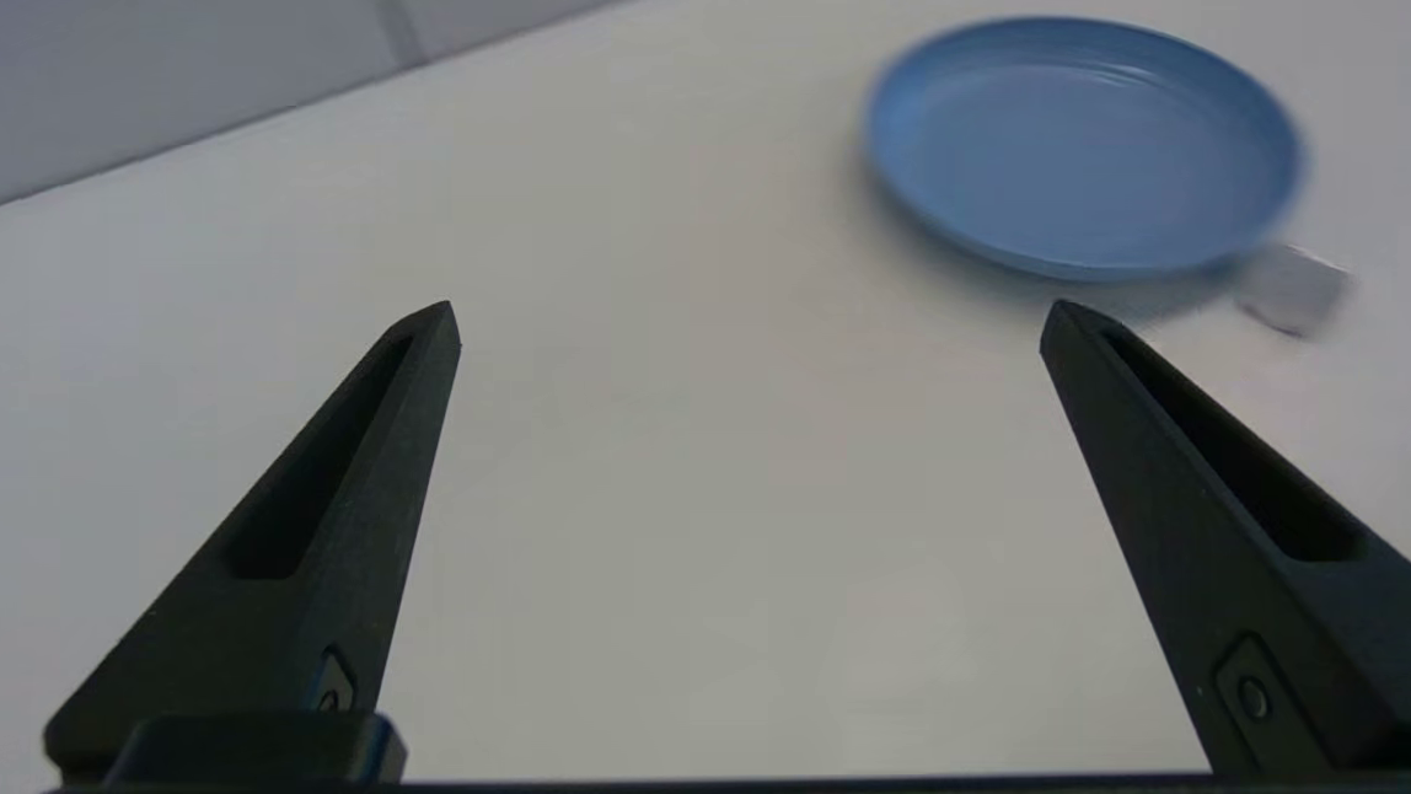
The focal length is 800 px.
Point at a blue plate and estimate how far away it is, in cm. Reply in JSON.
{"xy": [1079, 144], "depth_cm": 40.6}
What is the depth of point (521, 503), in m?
0.310
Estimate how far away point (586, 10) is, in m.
0.551
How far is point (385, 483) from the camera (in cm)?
8.9
